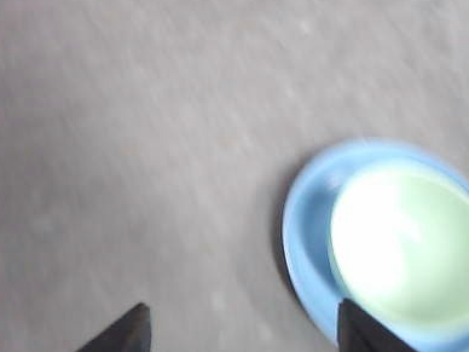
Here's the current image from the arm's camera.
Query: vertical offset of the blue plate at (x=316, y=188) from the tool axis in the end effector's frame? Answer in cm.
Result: down: 9.6
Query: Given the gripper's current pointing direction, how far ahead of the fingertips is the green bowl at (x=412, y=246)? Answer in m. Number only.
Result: 0.324
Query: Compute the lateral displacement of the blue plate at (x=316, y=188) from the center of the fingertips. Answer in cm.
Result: right: 5.9
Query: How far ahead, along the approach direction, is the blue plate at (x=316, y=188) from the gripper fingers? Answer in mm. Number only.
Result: 336
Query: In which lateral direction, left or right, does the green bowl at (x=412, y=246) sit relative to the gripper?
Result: right
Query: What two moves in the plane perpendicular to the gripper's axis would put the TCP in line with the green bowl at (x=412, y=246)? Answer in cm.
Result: right: 14.4 / down: 14.5
